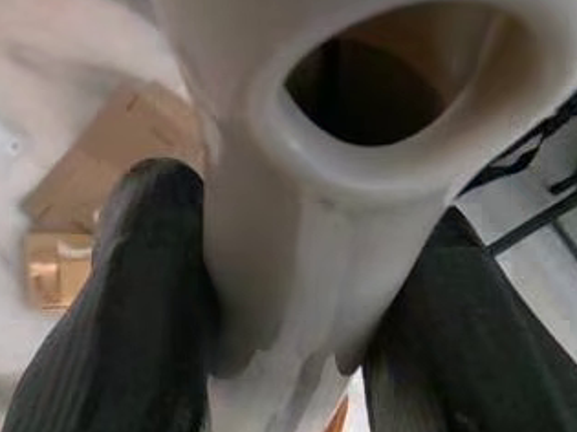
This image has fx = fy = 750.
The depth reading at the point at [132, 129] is eighty-five centimetres.
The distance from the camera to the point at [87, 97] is ninety-three centimetres.
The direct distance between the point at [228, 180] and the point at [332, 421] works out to five centimetres.
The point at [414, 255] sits seven centimetres from the camera.
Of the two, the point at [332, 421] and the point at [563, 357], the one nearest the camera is the point at [563, 357].
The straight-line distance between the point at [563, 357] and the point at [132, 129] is eighty-two centimetres.
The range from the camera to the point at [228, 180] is six centimetres.
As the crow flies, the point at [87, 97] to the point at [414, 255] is ninety-one centimetres.
